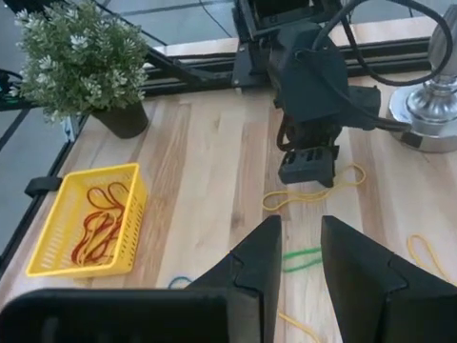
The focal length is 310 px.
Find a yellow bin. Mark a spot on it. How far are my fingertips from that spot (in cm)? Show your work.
Where the fingertips would meet: pixel (303, 226), depth ≈ 10.9 cm
Yellow bin: pixel (49, 263), depth ≈ 38.5 cm
Ahead = object depth - fingertip depth = 38.5 - 10.9 = 27.6 cm
Right of the fingertips ≈ -29.1 cm
Down from the fingertips ≈ 9.4 cm
Straight-line distance = √(ahead² + right² + down²) = √(27.6² + (-29.1)² + 9.4²) = 41.2 cm
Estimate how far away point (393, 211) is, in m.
0.40
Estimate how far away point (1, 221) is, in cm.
153.8
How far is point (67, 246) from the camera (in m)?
0.42
